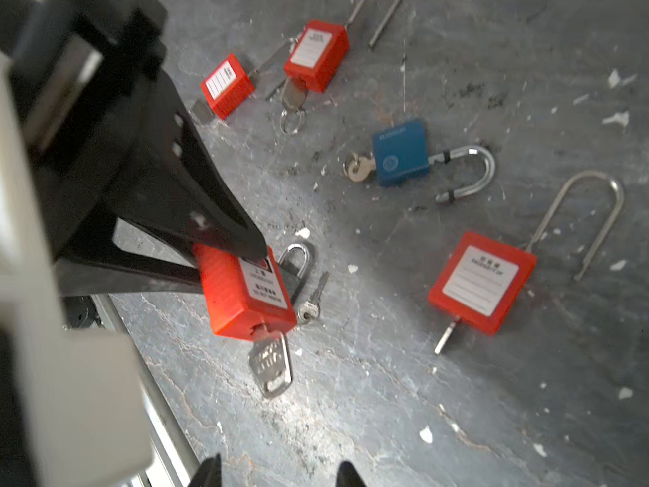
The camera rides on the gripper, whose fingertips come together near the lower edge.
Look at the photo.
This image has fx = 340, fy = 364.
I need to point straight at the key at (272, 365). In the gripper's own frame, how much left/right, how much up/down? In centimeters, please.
Left by 0.1 cm / down by 8.5 cm
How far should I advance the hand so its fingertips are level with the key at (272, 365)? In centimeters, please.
14.7 cm
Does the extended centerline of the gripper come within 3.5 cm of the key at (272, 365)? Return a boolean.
False
